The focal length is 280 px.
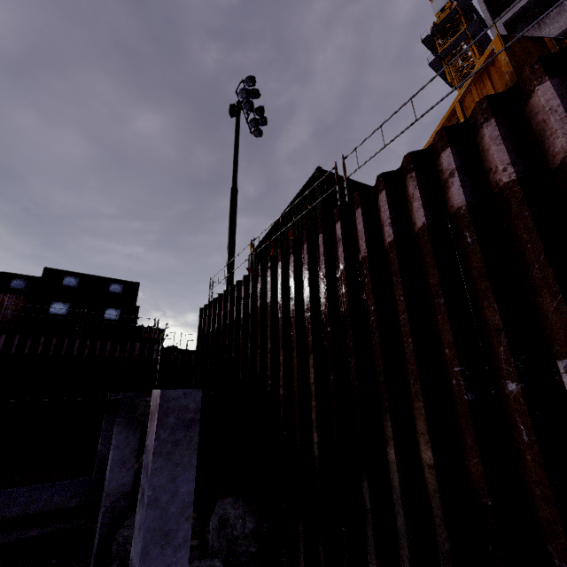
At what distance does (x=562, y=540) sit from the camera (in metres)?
2.24

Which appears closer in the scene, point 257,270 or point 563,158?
point 563,158

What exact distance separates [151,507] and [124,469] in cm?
504

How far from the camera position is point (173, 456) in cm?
392

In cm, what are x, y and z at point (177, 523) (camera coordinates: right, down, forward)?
(-139, 315, 372)

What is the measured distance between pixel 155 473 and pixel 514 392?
168 inches

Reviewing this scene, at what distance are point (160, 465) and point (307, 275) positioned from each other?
12.8 feet

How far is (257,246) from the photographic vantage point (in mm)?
12055

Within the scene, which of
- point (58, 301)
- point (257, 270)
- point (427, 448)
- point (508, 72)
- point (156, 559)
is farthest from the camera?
point (58, 301)

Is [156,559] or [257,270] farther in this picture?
[257,270]

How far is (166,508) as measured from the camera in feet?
12.2

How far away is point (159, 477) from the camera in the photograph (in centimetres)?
377

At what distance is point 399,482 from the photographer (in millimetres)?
3414

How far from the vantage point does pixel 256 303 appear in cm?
764

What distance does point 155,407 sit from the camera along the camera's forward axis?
4164mm

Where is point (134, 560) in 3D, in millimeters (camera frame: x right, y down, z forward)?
(-1903, 3529, 3613)

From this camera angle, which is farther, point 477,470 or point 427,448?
point 427,448

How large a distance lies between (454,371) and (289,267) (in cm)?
415

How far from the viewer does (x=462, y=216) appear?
336 cm

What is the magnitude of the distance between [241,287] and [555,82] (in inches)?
292

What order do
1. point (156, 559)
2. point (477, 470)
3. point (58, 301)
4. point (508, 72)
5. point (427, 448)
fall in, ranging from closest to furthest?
point (477, 470) → point (427, 448) → point (156, 559) → point (508, 72) → point (58, 301)

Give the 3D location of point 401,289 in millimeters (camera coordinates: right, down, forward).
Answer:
(1610, 78, 3859)

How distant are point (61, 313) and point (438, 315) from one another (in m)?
21.1
